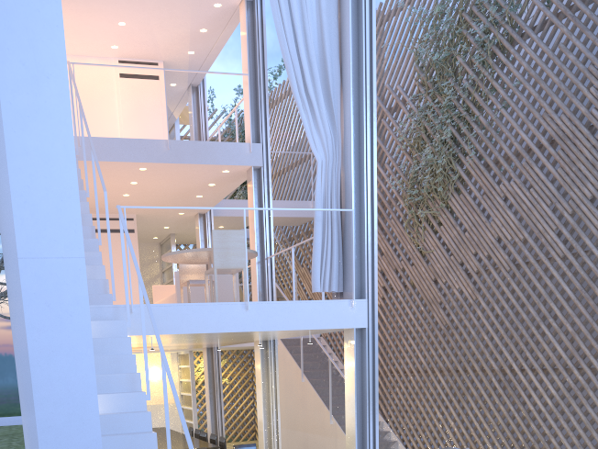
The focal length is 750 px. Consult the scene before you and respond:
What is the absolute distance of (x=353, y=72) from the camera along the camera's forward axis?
197 inches

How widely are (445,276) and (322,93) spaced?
7.98 ft

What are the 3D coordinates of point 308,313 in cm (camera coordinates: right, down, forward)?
(6, 49, 460)

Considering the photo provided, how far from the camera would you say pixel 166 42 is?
7.52 metres

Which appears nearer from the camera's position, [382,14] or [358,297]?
[358,297]

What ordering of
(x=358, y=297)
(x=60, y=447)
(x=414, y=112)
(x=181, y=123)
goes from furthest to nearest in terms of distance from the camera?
(x=181, y=123) → (x=414, y=112) → (x=358, y=297) → (x=60, y=447)

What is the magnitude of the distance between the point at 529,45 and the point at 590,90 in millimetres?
797

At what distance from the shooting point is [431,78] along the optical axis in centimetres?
751

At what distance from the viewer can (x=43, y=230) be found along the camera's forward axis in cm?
233

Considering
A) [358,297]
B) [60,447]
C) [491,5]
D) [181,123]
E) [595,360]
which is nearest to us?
[60,447]

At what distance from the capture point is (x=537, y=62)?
20.4 feet

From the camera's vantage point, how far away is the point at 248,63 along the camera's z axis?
6.74m

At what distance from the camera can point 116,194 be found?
7284 mm

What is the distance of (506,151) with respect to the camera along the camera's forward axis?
637 cm

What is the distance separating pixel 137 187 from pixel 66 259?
4.82 m

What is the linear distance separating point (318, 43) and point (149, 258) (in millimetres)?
5504

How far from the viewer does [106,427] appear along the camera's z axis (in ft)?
11.3

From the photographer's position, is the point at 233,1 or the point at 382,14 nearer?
the point at 233,1

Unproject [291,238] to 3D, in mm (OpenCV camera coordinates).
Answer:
(-91, 160, 9748)

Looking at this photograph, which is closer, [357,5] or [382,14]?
[357,5]

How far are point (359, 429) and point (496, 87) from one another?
9.90ft

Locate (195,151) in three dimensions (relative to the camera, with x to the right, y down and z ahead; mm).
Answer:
(-796, -521, 6465)

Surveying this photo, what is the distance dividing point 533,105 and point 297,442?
3.75 meters
